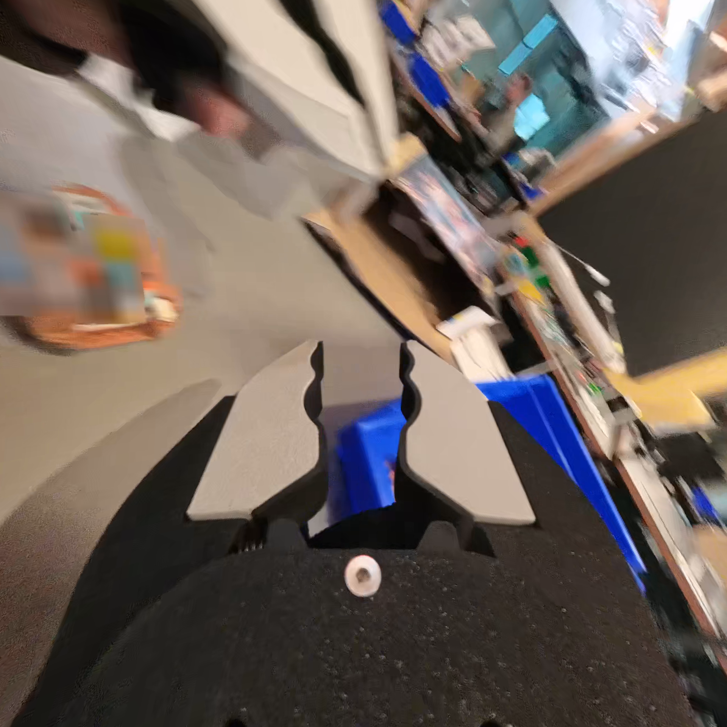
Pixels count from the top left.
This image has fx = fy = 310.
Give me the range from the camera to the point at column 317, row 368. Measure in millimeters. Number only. 116
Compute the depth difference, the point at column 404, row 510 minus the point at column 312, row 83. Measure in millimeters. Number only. -24
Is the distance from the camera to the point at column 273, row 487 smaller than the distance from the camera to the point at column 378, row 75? yes
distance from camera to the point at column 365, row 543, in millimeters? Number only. 185
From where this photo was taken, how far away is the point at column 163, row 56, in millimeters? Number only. 102
